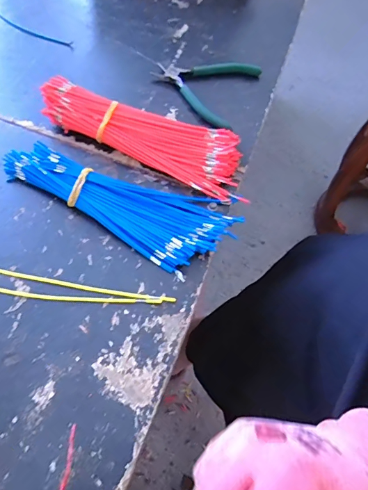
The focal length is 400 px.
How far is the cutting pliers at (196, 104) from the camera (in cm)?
56.0
